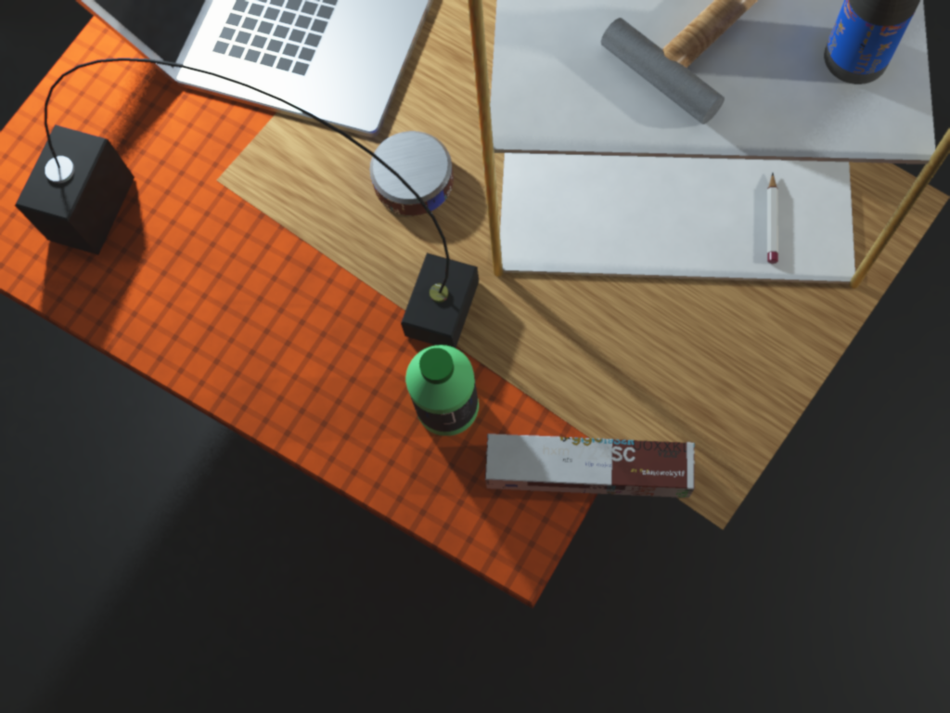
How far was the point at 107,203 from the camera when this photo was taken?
3.858 feet

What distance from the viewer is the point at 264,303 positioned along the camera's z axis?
3.817ft

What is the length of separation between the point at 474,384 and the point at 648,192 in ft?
0.968

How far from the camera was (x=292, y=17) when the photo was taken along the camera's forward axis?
126.1 cm

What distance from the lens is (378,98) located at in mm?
1221

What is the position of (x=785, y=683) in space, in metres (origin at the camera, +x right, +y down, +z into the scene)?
(0.467, 0.492, 1.705)

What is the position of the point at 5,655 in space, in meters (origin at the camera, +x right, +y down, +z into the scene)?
(-0.738, 0.470, 1.782)

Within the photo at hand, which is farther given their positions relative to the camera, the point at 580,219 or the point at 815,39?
the point at 580,219

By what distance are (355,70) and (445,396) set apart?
1.392 feet

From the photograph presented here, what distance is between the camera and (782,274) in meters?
1.135

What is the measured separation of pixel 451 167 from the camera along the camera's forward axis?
1.167 m

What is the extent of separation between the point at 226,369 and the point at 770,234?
0.563 meters

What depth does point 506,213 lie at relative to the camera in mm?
1174

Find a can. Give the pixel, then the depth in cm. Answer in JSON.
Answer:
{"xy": [417, 168], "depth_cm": 116.5}

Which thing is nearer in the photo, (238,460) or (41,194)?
(41,194)

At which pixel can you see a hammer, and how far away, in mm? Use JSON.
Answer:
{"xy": [677, 56], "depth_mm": 914}

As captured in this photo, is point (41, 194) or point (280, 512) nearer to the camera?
point (41, 194)

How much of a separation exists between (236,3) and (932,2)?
4.589 feet

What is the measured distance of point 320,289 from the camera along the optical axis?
1165 millimetres
